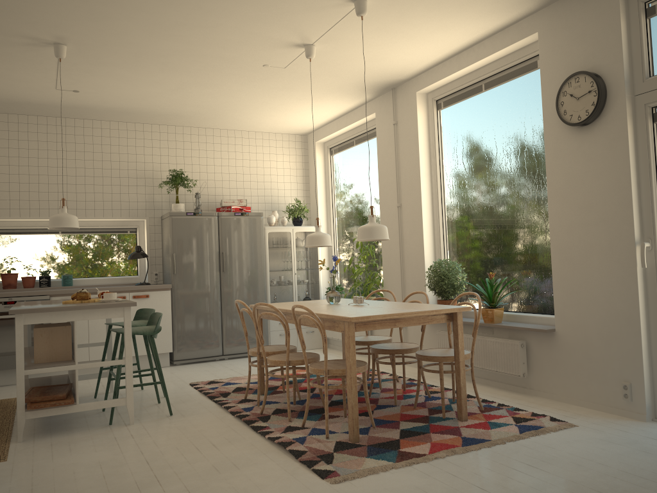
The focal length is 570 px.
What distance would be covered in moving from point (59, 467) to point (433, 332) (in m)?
3.43

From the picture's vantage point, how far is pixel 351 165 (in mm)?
7215

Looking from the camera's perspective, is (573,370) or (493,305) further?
(493,305)

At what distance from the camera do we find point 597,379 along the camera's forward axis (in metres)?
3.87

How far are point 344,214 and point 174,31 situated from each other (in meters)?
3.57

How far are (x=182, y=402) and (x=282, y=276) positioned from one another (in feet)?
9.03

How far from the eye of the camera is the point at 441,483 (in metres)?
2.72

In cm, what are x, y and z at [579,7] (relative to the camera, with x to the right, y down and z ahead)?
(174, -163, 394)

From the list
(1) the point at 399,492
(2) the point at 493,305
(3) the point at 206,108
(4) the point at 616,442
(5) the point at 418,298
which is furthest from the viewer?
(3) the point at 206,108

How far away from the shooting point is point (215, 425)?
3.90 meters

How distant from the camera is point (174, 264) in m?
6.49

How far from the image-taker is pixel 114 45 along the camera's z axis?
4572 mm

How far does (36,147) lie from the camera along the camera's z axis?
252 inches

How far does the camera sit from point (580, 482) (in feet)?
8.73

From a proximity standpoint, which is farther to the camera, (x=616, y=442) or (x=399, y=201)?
(x=399, y=201)

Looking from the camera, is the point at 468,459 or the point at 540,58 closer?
the point at 468,459

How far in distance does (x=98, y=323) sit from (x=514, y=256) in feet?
14.1

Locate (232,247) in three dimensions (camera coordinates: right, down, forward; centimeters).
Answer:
(-115, 6, 683)

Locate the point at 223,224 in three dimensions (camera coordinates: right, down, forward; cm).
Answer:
(-125, -21, 680)

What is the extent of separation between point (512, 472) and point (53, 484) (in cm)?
233

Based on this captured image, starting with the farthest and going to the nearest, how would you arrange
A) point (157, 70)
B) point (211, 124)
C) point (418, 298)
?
point (211, 124) → point (418, 298) → point (157, 70)

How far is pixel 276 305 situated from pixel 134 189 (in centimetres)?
319

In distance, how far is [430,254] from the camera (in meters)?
5.62
